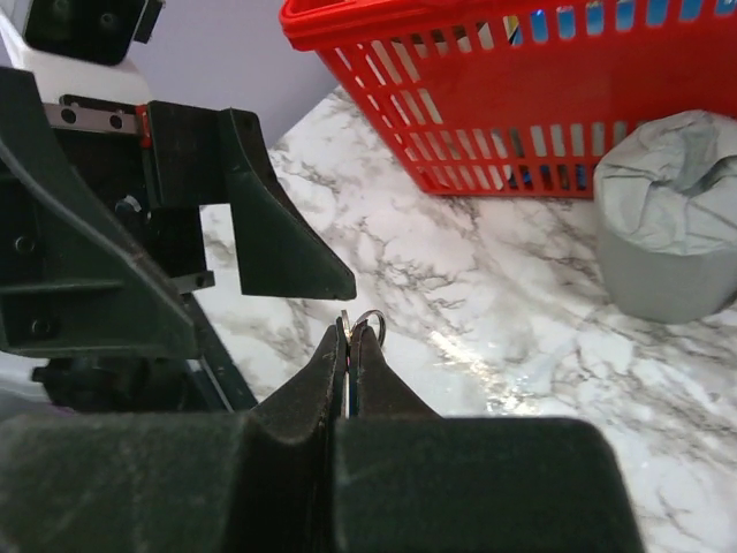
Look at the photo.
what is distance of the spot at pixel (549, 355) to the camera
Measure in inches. 14.6 in
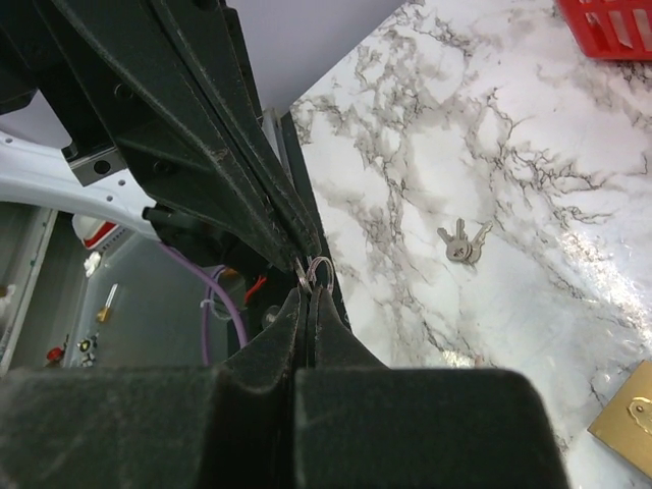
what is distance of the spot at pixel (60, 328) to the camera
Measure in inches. 90.0 in
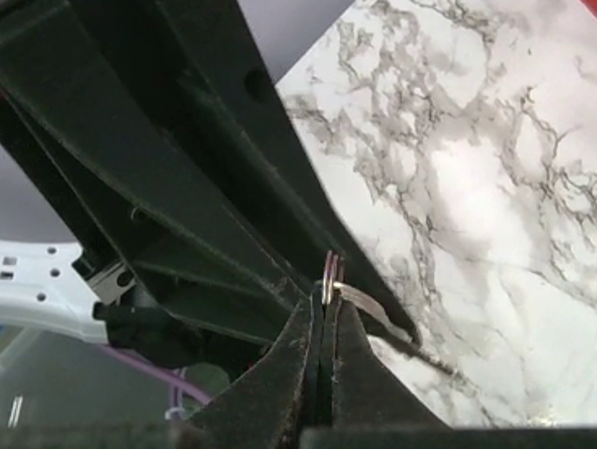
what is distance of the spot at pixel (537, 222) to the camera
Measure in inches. 16.2 in
